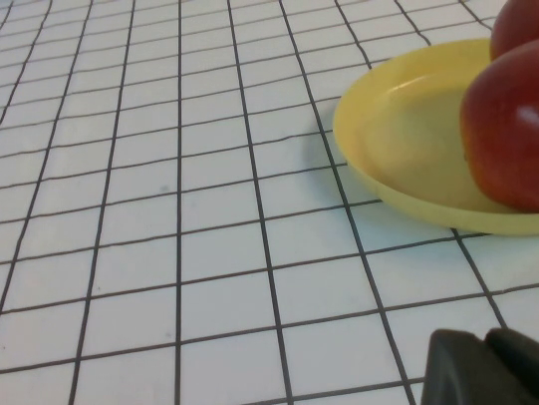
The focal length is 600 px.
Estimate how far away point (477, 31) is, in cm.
46.9
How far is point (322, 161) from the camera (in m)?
0.377
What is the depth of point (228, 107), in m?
0.445
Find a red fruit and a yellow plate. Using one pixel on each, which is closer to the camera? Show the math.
Red fruit: pixel (513, 105), depth ≈ 27.1 cm
Yellow plate: pixel (397, 122), depth ≈ 38.9 cm
Depths: 27.1 < 38.9
Closer: red fruit
